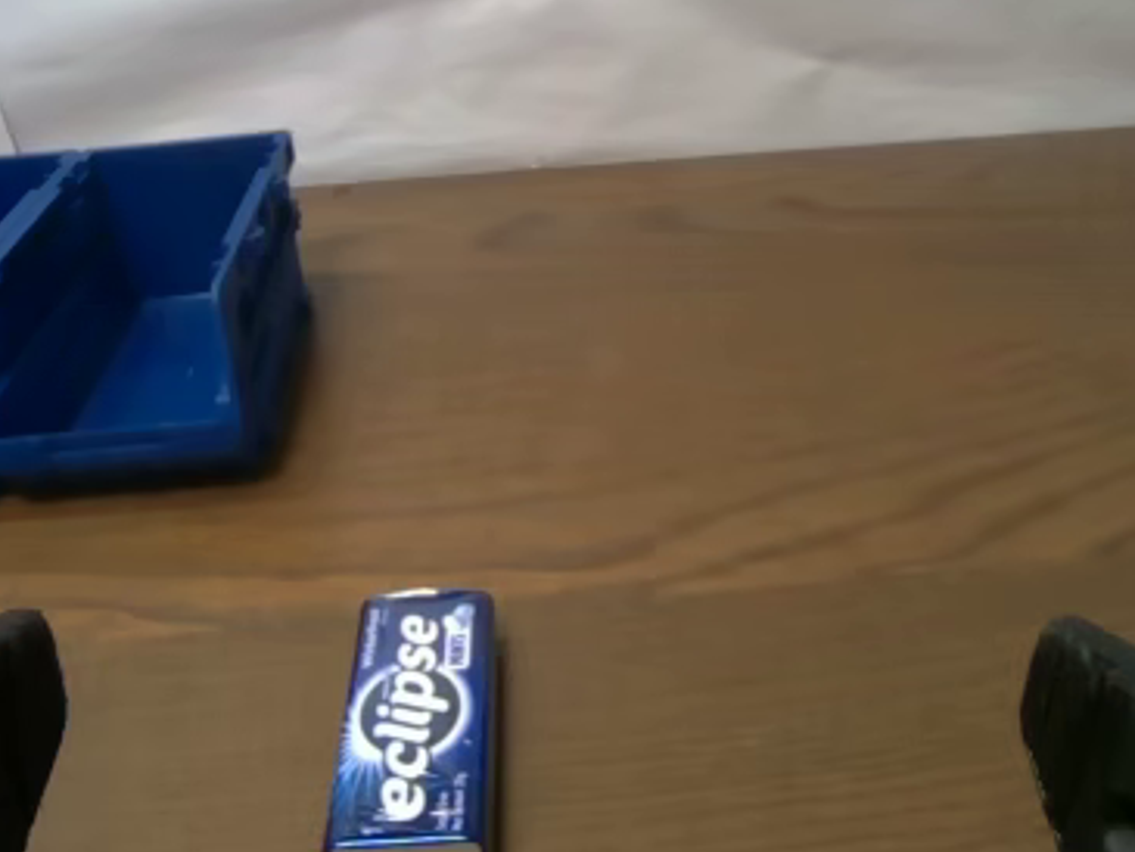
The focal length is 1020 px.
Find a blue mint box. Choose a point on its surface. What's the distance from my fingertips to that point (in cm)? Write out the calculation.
Where the fingertips would meet: at (553, 618), depth ≈ 9.9 cm
Blue mint box: at (421, 719), depth ≈ 26.0 cm
Forward = object depth - fingertip depth = 26.0 - 9.9 = 16.1 cm
Right of the fingertips ≈ -3.3 cm
Down from the fingertips ≈ 7.6 cm
Straight-line distance = √(forward² + right² + down²) = √(16.1² + (-3.3)² + 7.6²) = 18.1 cm
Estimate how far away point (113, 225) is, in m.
0.469
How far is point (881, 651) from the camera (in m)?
0.300
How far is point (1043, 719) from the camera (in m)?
0.095
